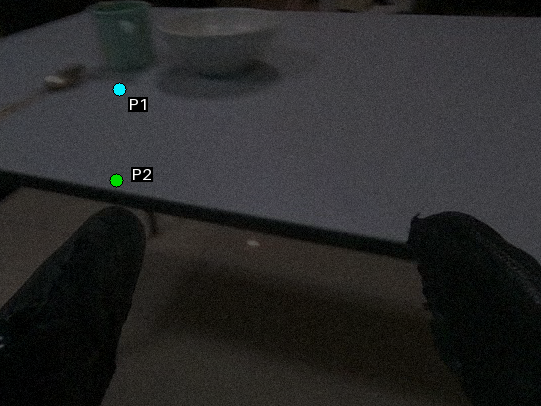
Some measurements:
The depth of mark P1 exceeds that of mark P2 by 161 millimetres.
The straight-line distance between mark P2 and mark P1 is 209 millimetres.
